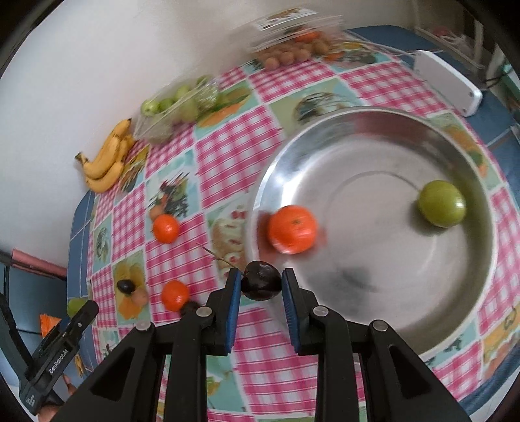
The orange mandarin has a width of 42 millimetres.
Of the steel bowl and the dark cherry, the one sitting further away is the steel bowl.
